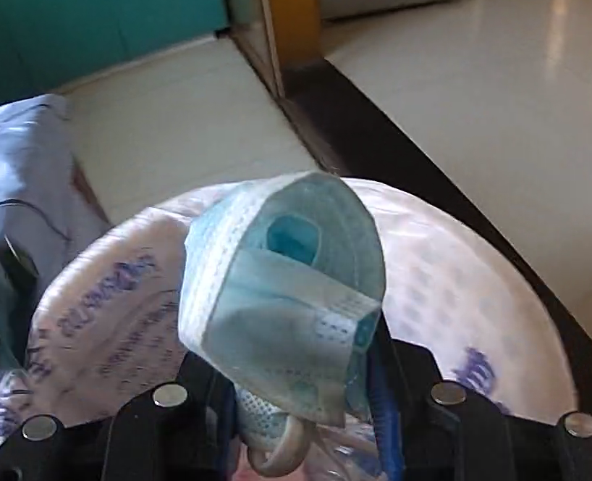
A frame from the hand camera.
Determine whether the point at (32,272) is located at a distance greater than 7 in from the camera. yes
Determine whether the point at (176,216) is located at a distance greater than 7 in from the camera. yes
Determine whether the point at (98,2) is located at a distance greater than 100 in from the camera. no
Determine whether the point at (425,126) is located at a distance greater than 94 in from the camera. no
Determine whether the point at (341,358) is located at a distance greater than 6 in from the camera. no
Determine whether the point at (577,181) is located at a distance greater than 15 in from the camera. yes
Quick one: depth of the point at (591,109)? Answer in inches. Somewhere near 42.5 in.
